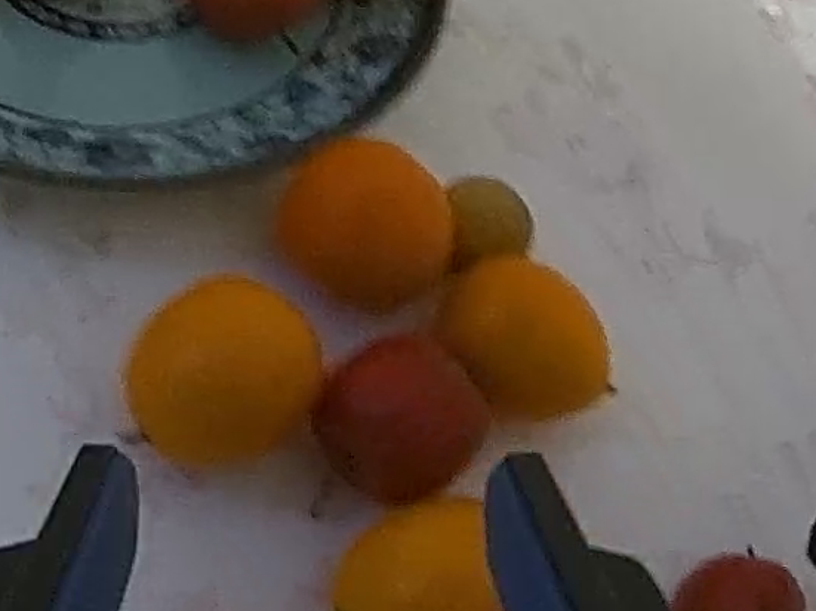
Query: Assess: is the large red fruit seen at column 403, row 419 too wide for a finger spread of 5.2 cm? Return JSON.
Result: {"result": false}
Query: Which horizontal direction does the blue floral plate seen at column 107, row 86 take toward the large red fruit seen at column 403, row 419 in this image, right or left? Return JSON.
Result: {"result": "right"}
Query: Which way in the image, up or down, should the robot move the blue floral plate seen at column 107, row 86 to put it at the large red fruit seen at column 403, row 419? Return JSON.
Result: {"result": "down"}
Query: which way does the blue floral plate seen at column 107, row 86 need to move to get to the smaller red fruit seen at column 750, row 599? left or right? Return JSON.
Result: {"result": "right"}
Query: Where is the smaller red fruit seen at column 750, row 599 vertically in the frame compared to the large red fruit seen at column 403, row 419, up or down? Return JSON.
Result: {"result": "down"}
